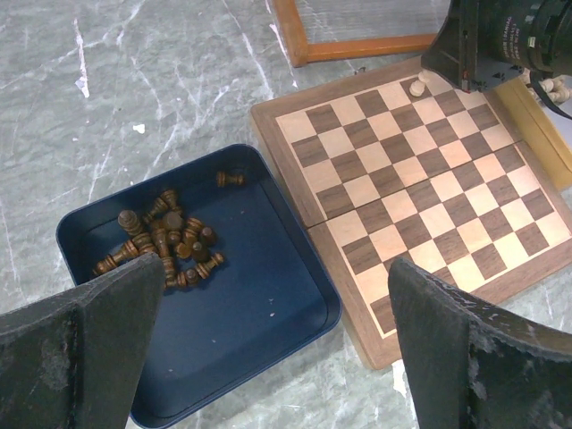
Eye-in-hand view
Operator: If I'm looking through this camera, how far away is the spot at pixel (29,252)?
A) 66.9 cm B) 35.2 cm C) 127.1 cm
Robot: B
Operator: How far does the camera sit from the spot at pixel (435,256)?
A) 18.8 cm B) 4.5 cm C) 9.2 cm D) 38.3 cm
Robot: D
Operator: How far does the camera sit from the spot at pixel (384,67)?
A) 66.6 cm B) 44.9 cm C) 30.3 cm D) 20.4 cm
Robot: B
Operator: How far is the spot at pixel (435,256) to the spot at pixel (29,252)?
A) 77.6 cm B) 54.7 cm C) 38.6 cm
Robot: C
Operator: I want to know how far the spot at pixel (210,255) is from the camera.
A) 14.3 cm B) 22.8 cm C) 8.9 cm D) 36.6 cm
Robot: D
Operator: Report the depth value at the spot at pixel (506,41).
A) 28.7 cm B) 6.5 cm C) 60.2 cm D) 13.7 cm
Robot: A
Operator: distance from camera to the spot at pixel (503,91)?
A) 45.3 cm B) 23.2 cm
Robot: A
Operator: What is the depth value of the spot at pixel (85,271)?
A) 14.9 cm B) 51.0 cm C) 33.8 cm D) 22.4 cm
Robot: C
